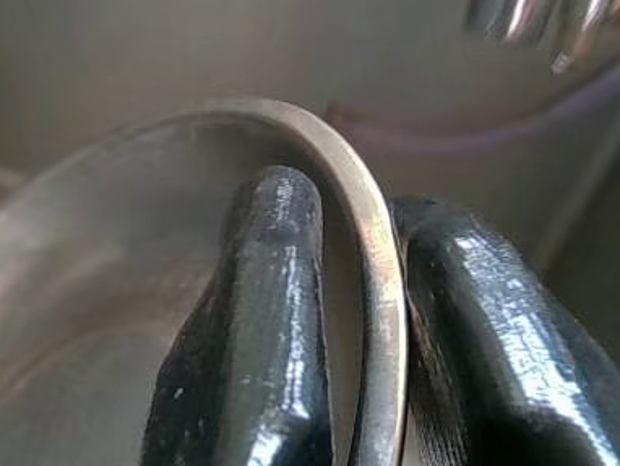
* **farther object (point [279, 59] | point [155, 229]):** point [279, 59]
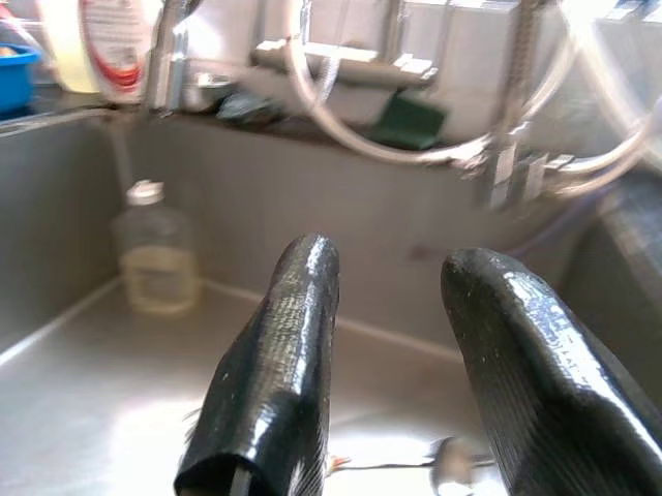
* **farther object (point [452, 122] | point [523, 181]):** point [452, 122]
